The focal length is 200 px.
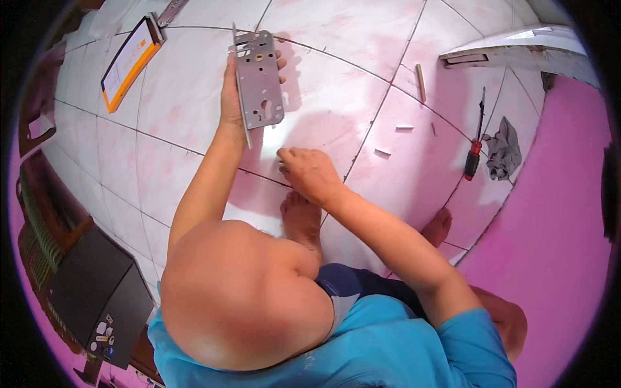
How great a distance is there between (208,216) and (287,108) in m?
0.252

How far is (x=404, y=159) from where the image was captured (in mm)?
415

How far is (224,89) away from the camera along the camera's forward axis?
26.6 cm

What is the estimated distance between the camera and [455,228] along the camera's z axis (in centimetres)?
50.3

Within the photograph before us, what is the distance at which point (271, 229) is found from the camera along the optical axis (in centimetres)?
51.1

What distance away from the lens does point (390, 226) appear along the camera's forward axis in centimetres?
30.4

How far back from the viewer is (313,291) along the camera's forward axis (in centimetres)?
17.7

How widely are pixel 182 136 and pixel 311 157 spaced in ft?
1.070

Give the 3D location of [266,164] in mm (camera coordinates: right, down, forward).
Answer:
(-108, -63, 435)

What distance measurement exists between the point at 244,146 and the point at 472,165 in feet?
1.748

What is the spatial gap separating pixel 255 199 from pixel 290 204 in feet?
0.300

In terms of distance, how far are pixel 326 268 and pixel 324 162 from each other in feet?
0.691

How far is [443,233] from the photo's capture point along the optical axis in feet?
1.613

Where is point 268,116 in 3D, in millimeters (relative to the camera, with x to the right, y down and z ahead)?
(-75, -124, 301)

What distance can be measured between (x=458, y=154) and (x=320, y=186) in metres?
0.374

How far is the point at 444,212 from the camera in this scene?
0.477 m

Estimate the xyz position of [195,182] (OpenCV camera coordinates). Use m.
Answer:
(-0.194, -0.017, 0.281)

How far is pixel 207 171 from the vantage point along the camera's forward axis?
28.3cm
